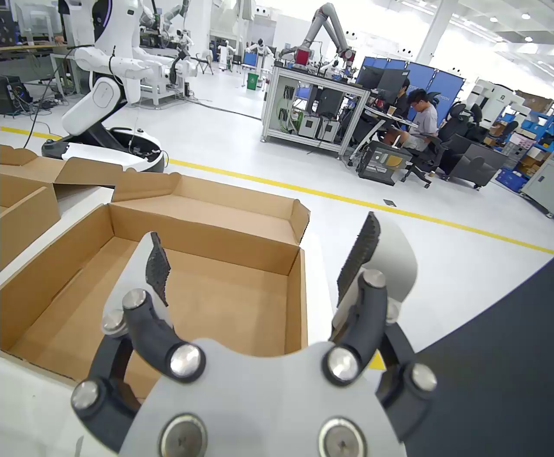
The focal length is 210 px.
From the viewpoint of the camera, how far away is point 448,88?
501.6 cm

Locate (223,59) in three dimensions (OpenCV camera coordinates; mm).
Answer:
(-1010, -3885, 4812)

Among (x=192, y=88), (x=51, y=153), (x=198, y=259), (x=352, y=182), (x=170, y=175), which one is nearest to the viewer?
(x=198, y=259)

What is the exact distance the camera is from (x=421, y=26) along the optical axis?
4.412m

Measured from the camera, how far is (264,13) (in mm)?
4054

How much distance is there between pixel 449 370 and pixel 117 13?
2078mm

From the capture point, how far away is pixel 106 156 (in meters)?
1.321

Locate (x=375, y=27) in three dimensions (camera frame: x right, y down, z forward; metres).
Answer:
(2.681, -4.741, 4.622)

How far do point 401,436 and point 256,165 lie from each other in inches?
93.10

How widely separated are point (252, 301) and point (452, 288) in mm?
1865

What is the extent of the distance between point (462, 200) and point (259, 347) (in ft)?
12.506

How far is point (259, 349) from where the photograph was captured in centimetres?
25.8

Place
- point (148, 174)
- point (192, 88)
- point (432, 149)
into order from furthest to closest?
point (192, 88), point (432, 149), point (148, 174)

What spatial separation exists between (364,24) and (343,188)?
5.202 metres

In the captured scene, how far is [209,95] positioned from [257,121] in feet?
4.674

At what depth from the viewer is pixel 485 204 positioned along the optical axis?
2.856 metres

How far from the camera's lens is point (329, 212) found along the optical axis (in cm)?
188.9

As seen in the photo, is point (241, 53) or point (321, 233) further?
point (241, 53)

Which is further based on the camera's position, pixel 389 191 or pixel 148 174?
pixel 389 191

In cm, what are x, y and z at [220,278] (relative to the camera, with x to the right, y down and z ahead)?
(-7.3, 8.8, 32.9)

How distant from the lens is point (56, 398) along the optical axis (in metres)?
0.189

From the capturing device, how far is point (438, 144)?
8.622 ft

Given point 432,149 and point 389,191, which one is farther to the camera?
point 432,149
